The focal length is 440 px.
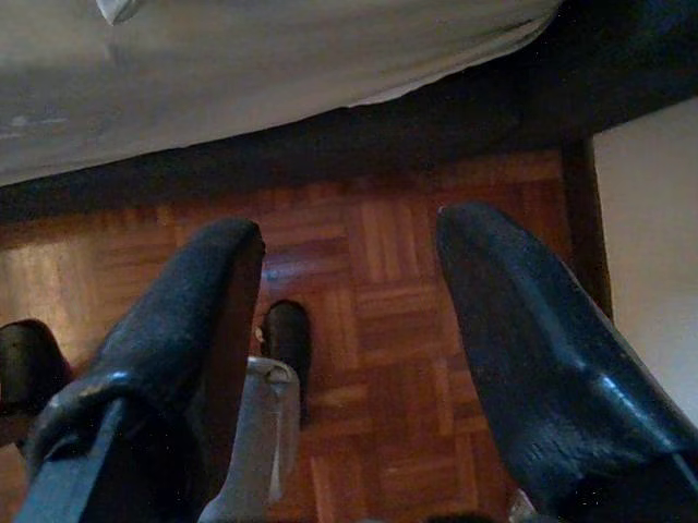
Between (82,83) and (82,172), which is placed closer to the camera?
(82,83)

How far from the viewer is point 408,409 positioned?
0.677 metres

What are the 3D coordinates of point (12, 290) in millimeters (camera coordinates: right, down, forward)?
(-487, 51, 632)

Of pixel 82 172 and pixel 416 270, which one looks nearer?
pixel 82 172

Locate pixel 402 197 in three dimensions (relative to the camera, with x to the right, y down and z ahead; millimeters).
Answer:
(83, -88, 663)

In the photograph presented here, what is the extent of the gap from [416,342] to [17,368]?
569mm

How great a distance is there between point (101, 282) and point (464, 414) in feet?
1.915

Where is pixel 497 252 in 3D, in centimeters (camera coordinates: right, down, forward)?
(2.5, -0.1, 7.2)

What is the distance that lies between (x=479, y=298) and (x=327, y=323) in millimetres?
599

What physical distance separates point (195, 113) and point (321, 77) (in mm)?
95

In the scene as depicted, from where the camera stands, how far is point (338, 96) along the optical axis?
0.337m

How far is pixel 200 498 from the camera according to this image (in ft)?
0.205

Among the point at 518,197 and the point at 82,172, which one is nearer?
the point at 82,172

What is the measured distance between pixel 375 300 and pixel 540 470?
0.610 meters

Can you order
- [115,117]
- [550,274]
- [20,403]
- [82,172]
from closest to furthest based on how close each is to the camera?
[550,274] → [115,117] → [82,172] → [20,403]

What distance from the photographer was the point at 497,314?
2.80 inches

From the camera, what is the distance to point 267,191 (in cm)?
64.9

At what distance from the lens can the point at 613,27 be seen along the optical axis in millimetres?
299

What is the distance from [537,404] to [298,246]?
606 millimetres

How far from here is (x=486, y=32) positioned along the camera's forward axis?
0.293m

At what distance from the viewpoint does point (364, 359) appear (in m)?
0.671

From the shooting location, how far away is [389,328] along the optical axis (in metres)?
0.672

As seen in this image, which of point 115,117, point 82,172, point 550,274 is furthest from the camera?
point 82,172
